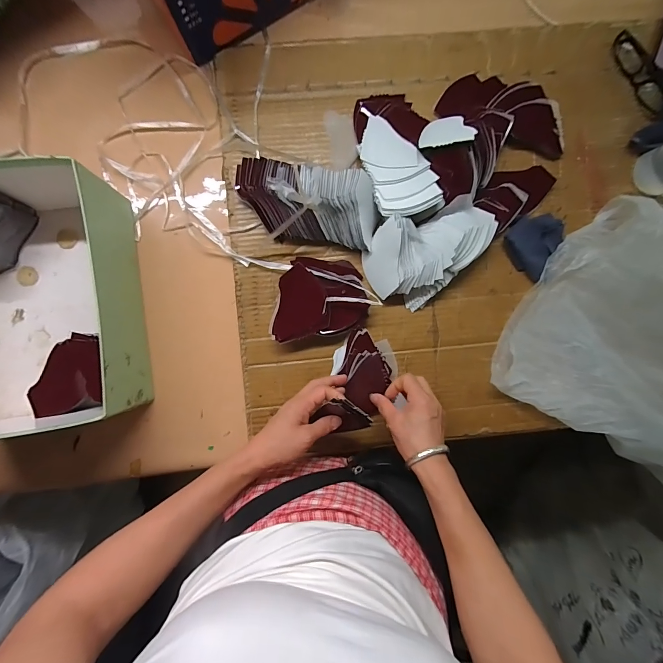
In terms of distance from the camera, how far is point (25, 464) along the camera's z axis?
1.546 feet

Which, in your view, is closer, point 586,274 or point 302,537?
point 302,537

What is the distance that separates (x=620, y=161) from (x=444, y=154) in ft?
0.97

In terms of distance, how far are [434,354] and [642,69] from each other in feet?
1.75

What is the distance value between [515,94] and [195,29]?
0.45 metres

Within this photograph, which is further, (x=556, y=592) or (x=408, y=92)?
(x=556, y=592)

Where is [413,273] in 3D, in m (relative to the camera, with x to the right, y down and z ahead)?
(0.112, -0.079, 0.464)

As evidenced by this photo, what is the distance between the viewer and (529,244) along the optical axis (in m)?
0.50

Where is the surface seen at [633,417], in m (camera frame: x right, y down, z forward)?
(0.441, 0.125, 0.493)

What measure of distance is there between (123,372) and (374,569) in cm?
34.9

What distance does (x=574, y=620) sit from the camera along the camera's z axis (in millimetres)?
1024

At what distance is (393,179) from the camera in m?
0.47

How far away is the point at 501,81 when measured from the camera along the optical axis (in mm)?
506

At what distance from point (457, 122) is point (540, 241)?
0.687 ft

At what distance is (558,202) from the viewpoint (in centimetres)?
51.7

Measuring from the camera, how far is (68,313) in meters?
0.49

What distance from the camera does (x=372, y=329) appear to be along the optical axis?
0.50 metres

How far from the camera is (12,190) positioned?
437 mm

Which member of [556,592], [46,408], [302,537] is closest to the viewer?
[302,537]

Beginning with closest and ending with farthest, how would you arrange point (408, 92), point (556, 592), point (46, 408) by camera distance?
point (46, 408) < point (408, 92) < point (556, 592)

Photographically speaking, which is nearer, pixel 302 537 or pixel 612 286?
pixel 302 537

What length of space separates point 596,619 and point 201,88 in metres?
1.64

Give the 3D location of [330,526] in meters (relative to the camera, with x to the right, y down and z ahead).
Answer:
(-0.001, 0.196, 0.340)
